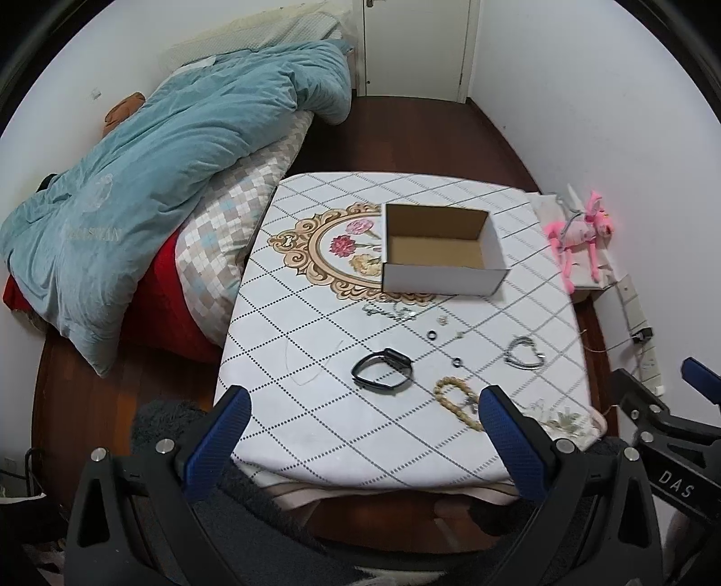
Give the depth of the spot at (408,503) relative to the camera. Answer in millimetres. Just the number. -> 600
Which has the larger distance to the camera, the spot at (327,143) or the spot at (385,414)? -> spot at (327,143)
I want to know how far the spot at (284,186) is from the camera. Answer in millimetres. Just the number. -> 538
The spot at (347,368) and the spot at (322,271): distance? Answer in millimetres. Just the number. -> 161
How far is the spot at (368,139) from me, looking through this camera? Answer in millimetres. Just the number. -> 1428
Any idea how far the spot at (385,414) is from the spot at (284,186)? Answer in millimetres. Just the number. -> 487
